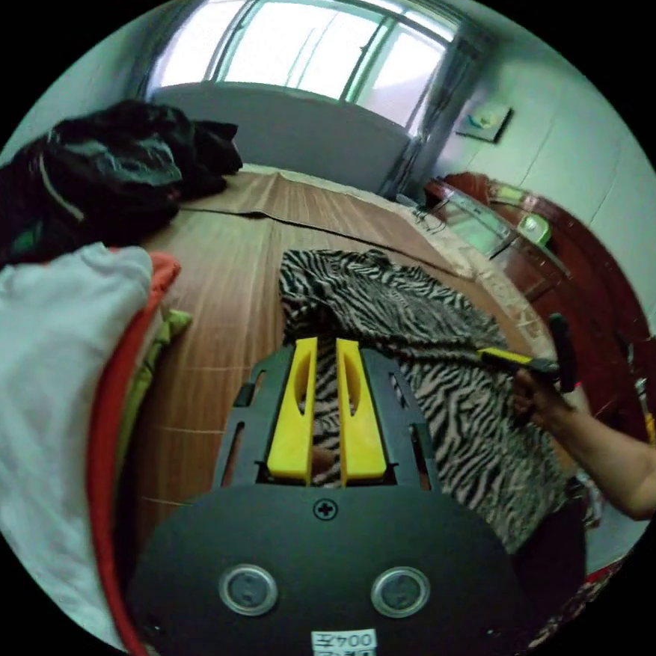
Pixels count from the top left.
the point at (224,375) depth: 0.229 m.
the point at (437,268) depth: 0.787 m.
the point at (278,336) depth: 0.294 m.
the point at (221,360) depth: 0.241 m.
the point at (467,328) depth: 0.497 m.
